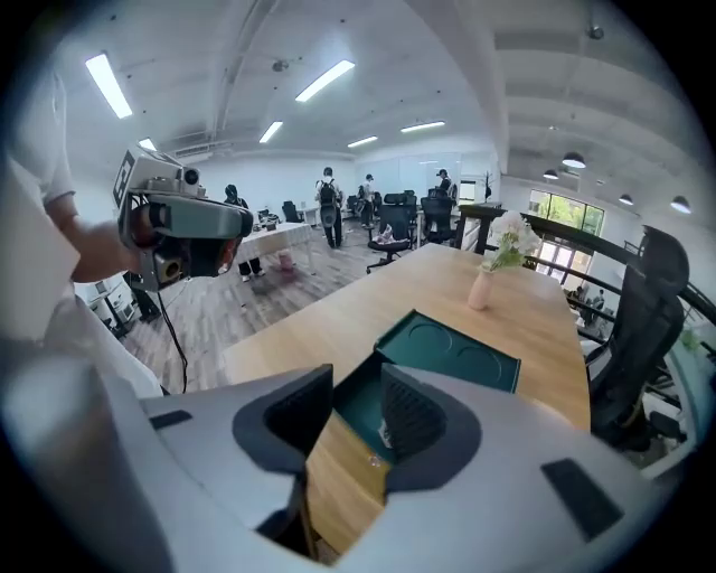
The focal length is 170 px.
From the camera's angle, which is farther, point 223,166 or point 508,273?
point 223,166

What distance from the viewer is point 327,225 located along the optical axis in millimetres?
3282

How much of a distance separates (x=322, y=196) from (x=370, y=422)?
3535mm

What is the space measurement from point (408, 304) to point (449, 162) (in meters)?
5.356

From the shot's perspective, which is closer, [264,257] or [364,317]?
[364,317]

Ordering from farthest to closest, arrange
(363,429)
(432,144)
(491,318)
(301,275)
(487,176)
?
(432,144), (487,176), (301,275), (491,318), (363,429)

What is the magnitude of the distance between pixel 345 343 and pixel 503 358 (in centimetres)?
33.5

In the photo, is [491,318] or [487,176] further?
[487,176]

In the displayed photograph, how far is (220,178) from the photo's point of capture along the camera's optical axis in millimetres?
3505

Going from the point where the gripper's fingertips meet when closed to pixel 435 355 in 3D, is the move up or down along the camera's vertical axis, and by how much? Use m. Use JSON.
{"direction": "down", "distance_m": 0.073}

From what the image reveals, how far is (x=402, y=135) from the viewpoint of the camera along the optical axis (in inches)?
164.29

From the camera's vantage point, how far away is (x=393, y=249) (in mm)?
2002

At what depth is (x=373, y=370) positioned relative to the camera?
0.303m

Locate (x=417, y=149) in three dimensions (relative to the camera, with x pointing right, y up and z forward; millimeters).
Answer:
(1831, 4052, 4130)

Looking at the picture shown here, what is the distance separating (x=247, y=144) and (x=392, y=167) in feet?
14.728

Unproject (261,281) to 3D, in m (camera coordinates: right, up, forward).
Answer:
(-1.535, 0.040, 2.499)

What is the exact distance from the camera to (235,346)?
38.7cm

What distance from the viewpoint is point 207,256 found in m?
0.150

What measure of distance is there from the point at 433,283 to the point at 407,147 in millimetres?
5742

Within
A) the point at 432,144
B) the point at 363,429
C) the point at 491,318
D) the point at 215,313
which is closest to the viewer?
the point at 363,429

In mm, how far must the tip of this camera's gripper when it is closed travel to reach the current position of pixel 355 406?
218

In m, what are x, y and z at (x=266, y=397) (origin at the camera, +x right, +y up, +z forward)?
(-0.040, -0.051, 0.062)

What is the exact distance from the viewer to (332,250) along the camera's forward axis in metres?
3.521

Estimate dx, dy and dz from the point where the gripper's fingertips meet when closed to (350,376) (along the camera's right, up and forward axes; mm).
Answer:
(-4, -103, 157)

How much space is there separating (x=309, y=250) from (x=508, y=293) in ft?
7.672

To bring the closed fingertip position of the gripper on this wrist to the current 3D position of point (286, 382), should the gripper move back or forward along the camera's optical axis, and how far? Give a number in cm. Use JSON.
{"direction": "back", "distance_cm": 3.0}

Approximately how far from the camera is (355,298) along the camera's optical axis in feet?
1.848
